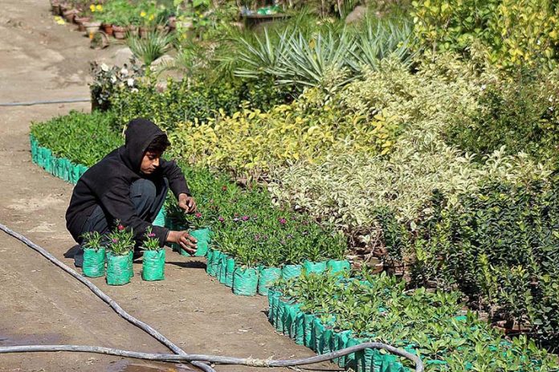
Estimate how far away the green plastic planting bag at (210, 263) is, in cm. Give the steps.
Edge pixels: (210, 248), (210, 275)
Real size ≈ 20.6 cm
Size in the image = 275 - 248 = 27 px
Focal length ≈ 1610 px
Depth = focal length · real size / size in the image = 1610 · 20.6 / 27 = 1228.4 cm
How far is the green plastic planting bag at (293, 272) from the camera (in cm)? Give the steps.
Edge pixels: (281, 271), (301, 271)
Real size ≈ 13.7 cm
Size in the image = 301 - 281 = 20 px
Depth = focal length · real size / size in the image = 1610 · 13.7 / 20 = 1102.8 cm
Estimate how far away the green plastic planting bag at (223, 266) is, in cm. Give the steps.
Edge pixels: (224, 253), (221, 284)
Real size ≈ 21.8 cm
Size in the image = √((224 - 221)² + (284 - 253)²) = 31 px
Depth = focal length · real size / size in the image = 1610 · 21.8 / 31 = 1132.2 cm
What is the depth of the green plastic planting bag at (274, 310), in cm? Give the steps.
Edge pixels: (277, 290), (271, 324)
Real size ≈ 21.9 cm
Size in the image = √((277 - 271)² + (324 - 290)²) = 35 px
Depth = focal length · real size / size in the image = 1610 · 21.9 / 35 = 1007.4 cm
